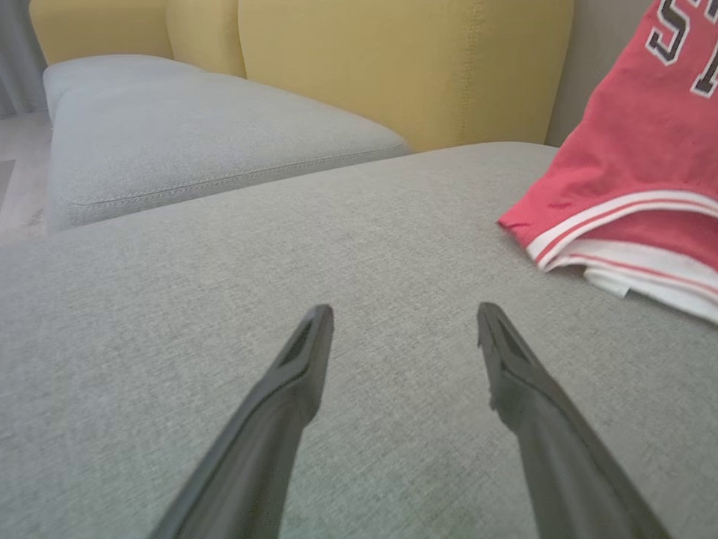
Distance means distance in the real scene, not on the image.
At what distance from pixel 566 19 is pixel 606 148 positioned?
64.3 centimetres

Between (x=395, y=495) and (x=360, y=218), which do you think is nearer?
(x=395, y=495)

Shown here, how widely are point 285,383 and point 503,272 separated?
0.169m

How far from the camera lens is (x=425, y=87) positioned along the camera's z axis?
2.234 ft

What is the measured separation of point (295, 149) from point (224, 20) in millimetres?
1192

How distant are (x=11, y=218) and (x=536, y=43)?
1551 millimetres

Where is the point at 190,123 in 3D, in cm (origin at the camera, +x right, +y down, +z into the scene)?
(-26.7, -23.3, 62.3)

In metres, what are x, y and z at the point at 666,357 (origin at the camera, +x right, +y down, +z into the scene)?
(0.152, 0.043, 0.160)

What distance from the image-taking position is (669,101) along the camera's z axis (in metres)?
0.200

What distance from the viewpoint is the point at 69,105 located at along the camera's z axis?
908 millimetres

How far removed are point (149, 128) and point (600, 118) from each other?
63.2 centimetres

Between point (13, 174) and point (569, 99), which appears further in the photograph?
point (13, 174)

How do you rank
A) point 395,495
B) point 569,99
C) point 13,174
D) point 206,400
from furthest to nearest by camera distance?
point 13,174 > point 569,99 > point 206,400 > point 395,495

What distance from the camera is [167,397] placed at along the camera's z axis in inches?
5.76

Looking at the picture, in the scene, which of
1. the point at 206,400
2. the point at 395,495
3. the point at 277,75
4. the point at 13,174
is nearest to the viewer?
the point at 395,495

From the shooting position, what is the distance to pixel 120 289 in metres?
0.207

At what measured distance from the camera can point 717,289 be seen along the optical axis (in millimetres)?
175

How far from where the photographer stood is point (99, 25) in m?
2.114

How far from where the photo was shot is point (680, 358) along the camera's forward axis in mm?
160

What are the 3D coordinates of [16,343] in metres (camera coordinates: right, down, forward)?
(-0.153, 0.034, 0.174)

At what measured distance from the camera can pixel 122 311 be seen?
190mm

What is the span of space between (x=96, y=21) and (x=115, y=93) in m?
1.746
